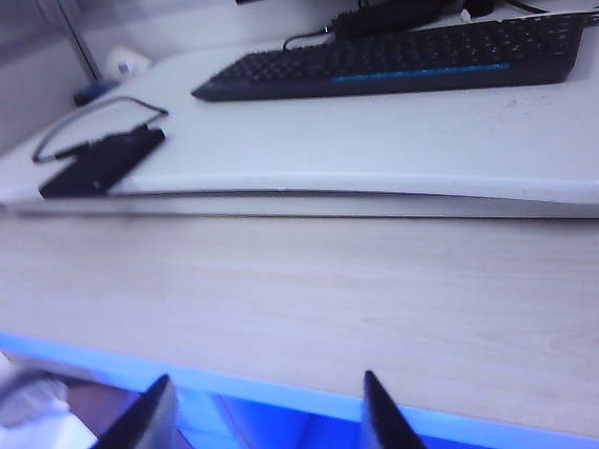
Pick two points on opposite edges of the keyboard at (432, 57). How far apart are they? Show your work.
Actual size ≈ 42.6 cm
Edges: (217, 73), (577, 47)
Size in the image = √((577 − 217)² + (73 − 47)²) = 361 px
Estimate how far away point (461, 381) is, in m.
0.270
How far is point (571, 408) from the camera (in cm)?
24.2
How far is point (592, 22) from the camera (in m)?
0.504
